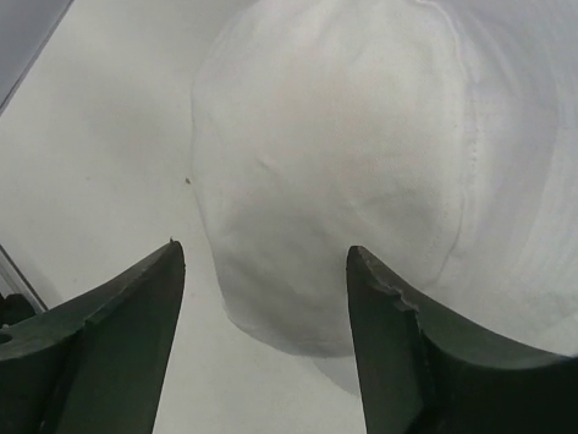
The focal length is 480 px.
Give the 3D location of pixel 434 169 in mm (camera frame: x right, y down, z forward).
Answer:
(45, -15, 148)

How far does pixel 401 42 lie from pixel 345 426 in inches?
12.70

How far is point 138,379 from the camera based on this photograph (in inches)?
4.18

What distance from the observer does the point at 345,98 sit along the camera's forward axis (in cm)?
15.5

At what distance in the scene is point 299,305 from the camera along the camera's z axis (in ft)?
0.575

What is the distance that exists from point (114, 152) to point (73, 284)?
0.144 metres

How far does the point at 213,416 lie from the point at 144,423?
34.3 cm

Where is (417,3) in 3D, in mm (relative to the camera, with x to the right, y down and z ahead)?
(42, -70, 153)

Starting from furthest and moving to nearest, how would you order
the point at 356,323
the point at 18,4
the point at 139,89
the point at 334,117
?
1. the point at 18,4
2. the point at 139,89
3. the point at 334,117
4. the point at 356,323

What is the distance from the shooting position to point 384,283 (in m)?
0.111

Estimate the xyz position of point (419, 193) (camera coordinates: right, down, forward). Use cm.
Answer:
(4.1, -0.7, 14.9)

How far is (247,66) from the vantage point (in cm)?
17.5

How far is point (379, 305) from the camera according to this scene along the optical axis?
102 millimetres

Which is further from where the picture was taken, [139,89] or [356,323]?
[139,89]

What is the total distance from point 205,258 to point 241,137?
11.10 inches

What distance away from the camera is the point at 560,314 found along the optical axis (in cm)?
33.2

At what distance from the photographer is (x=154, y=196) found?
18.28 inches

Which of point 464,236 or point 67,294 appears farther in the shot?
point 67,294

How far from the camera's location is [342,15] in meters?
0.161

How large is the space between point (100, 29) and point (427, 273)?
47.8 cm

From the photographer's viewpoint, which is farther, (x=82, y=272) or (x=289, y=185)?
(x=82, y=272)

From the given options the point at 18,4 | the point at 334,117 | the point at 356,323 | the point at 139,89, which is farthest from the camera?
the point at 18,4
